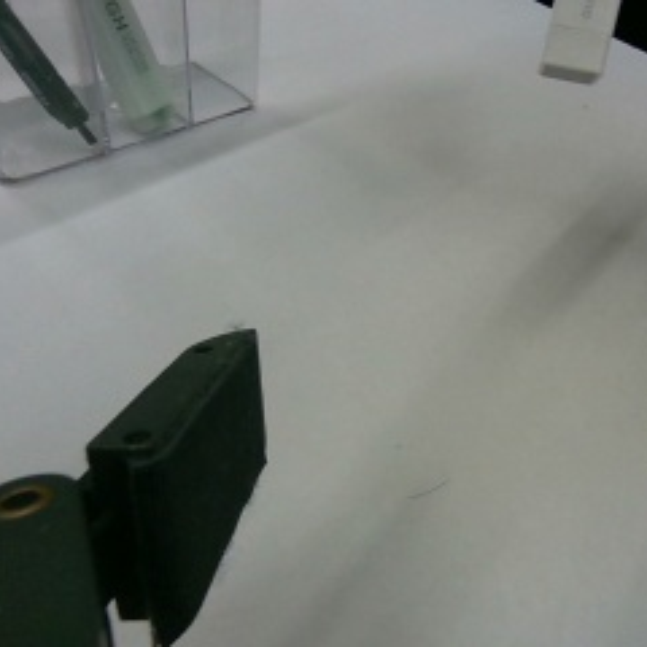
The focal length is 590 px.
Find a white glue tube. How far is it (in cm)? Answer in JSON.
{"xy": [130, 66], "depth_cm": 23.1}
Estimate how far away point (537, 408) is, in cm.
20.2
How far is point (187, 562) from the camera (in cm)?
7.0
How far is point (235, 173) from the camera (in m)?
0.257
